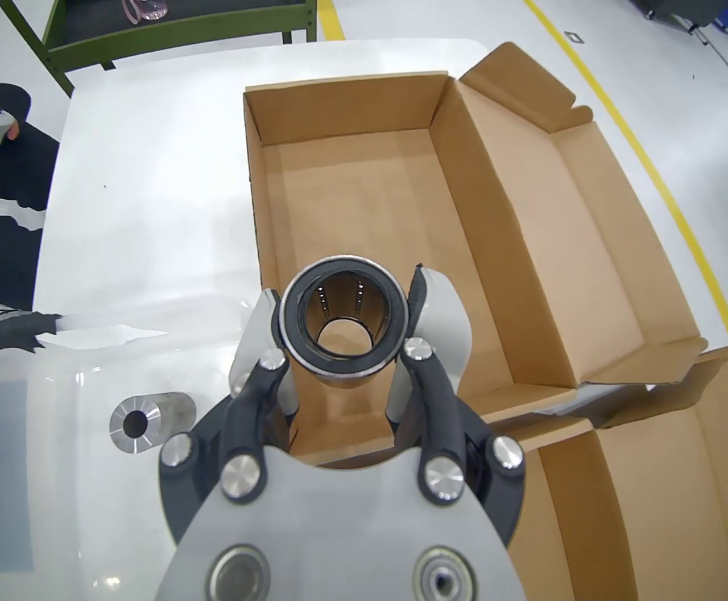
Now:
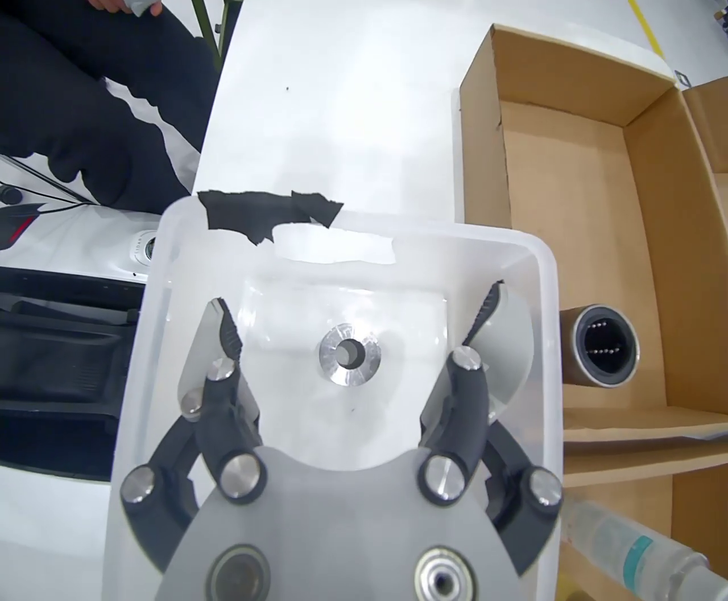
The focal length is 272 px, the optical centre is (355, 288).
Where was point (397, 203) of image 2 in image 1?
[208, 264]
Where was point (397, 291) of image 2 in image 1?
[215, 345]
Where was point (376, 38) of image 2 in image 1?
[181, 116]
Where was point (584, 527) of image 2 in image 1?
hidden
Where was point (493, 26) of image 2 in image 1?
[246, 89]
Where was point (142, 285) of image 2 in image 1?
hidden
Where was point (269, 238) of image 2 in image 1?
[38, 346]
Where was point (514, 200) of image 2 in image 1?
[319, 230]
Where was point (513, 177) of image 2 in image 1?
[317, 209]
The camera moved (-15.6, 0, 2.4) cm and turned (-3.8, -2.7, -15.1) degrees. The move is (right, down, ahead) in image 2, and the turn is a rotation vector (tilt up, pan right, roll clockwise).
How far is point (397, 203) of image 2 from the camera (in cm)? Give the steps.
Match in image 1: (208, 264)
Lens distortion: small
With the camera's turn undone = (208, 264) rotated by (3.8, 2.7, 15.1) degrees = (236, 211)
Parallax in x = 236 - 397 = -161 px
Pixels from centre = 236 - 355 = -119 px
Depth = (focal length × move right - pixels from centre × move ahead) / parallax = (272 × (-15.6) - (-119) × 2.4) / (-161) = (-4243.2 - (-285.6)) / (-161) = -3957.6 / (-161) = 24.6 cm
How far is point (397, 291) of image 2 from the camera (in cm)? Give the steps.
Match in image 1: (215, 345)
Lens distortion: small
With the camera's turn undone = (215, 345) rotated by (3.8, 2.7, 15.1) degrees = (224, 290)
Parallax in x = 224 - 397 = -173 px
Pixels from centre = 224 - 355 = -131 px
Depth = (focal length × move right - pixels from centre × move ahead) / parallax = (272 × (-15.6) - (-131) × 2.4) / (-173) = (-4243.2 - (-314.4)) / (-173) = -3928.8 / (-173) = 22.7 cm
